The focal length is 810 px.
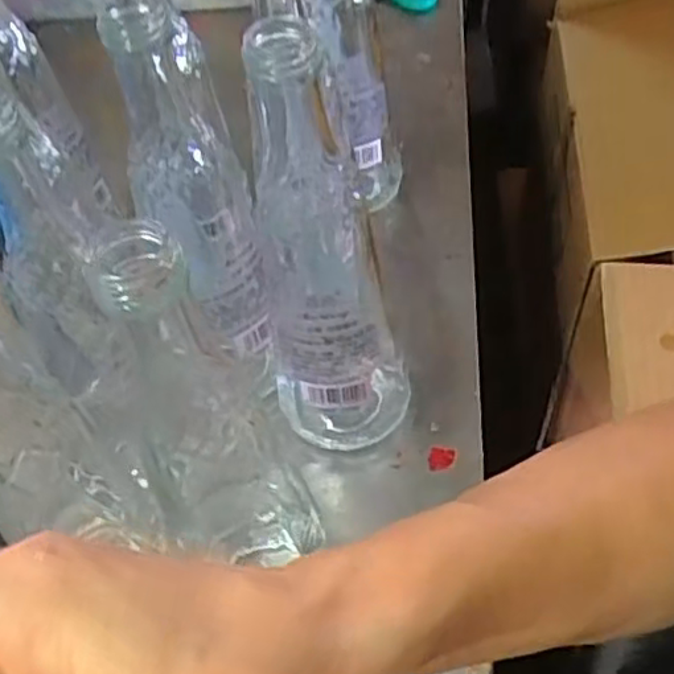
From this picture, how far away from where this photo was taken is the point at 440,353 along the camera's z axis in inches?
18.01

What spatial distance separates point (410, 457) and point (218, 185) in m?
0.17

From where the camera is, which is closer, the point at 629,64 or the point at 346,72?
the point at 346,72

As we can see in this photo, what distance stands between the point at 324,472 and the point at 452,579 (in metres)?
0.20

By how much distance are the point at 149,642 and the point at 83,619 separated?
15 millimetres

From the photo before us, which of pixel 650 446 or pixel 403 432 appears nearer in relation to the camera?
pixel 650 446

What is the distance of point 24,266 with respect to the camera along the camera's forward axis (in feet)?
1.00

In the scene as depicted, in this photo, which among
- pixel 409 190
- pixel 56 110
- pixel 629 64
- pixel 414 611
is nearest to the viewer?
pixel 414 611

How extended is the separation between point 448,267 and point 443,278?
1.3 cm

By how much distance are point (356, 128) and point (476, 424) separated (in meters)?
0.19

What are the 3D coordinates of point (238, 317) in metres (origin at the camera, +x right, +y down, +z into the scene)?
(-0.048, -0.009, 0.400)

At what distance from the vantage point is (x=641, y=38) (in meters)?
0.86

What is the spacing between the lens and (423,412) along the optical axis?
435mm

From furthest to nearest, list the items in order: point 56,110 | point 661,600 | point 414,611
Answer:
point 56,110
point 661,600
point 414,611

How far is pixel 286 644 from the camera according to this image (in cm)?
18.7

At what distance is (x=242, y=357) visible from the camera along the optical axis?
41.6 centimetres

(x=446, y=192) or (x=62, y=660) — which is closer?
(x=62, y=660)

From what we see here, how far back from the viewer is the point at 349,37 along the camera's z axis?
1.478ft

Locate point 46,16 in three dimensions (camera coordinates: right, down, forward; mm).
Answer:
(-255, -282, 723)

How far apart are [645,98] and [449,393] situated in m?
0.65

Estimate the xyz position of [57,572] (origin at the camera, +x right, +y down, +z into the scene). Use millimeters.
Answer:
(-63, 53, 182)

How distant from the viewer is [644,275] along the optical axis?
554 mm

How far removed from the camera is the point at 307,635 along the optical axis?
19.1 cm
